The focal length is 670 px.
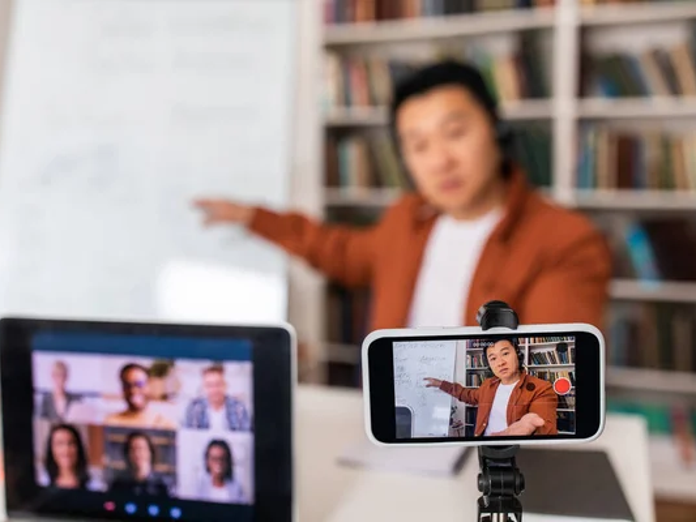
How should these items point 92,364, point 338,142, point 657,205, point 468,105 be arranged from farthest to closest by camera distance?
point 338,142
point 657,205
point 468,105
point 92,364

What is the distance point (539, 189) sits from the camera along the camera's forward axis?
8.43 ft

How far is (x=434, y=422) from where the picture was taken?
602 millimetres

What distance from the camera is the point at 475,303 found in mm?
1089

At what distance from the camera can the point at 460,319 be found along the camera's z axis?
1.28 metres

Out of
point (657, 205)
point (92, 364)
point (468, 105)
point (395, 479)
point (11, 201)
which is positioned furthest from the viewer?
point (657, 205)

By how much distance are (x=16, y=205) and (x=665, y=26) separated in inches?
94.4

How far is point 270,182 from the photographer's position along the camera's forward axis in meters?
1.49

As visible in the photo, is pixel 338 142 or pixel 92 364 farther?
pixel 338 142

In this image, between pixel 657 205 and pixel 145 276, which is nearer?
pixel 145 276

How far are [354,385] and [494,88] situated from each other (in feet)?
4.58

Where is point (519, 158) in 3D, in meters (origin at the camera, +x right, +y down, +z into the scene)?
(0.65, -0.39, 2.54)

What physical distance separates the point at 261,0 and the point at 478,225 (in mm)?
710

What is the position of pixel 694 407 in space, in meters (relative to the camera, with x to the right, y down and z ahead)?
(1.34, 0.57, 2.58)

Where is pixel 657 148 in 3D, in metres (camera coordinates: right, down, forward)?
(1.14, -0.42, 2.46)

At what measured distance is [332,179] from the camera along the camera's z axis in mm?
2897

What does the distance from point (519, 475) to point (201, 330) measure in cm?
36

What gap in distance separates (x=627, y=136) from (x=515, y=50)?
58 cm

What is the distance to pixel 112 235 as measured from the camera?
152 centimetres

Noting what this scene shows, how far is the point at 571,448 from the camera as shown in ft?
3.27

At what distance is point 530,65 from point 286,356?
2.19 metres

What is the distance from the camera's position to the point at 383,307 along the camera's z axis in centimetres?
151

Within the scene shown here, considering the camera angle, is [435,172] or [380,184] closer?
[435,172]
